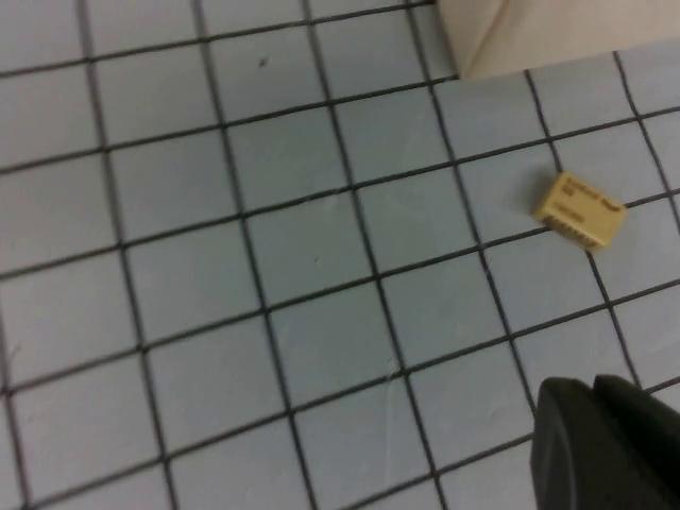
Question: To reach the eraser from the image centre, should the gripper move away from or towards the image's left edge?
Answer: away from

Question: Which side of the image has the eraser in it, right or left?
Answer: right

